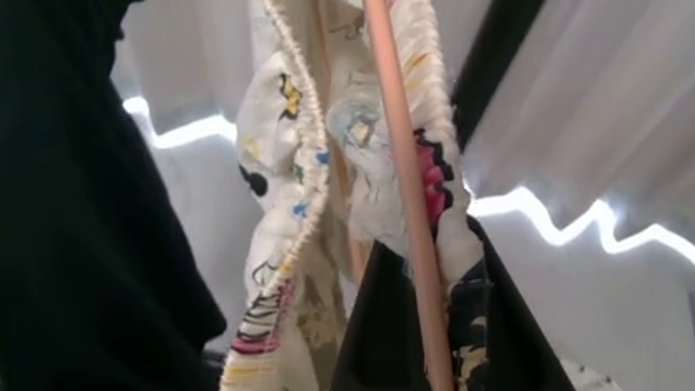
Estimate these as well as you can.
Q: Compute the depth of point (x=493, y=221) in camera coordinates. Answer in a sentence.
A: It's roughly 1.39 metres from the lens.
Q: Report the depth value at point (x=525, y=266). Answer in a sentence.
A: It's about 1.34 metres away.
Q: camera to point (x=572, y=276) distance pls
Answer in a sentence.
A: It's roughly 1.34 metres from the lens.
Q: What is the depth value of point (x=518, y=238)? Answer in a sentence.
A: Its depth is about 1.37 metres.
Q: How far away from the viewer does point (x=547, y=206) sit? Tell me briefly.
A: About 1.38 metres.
Q: How far from the camera would you say point (x=194, y=154) is? Answer in a sentence.
A: Its depth is about 1.38 metres.
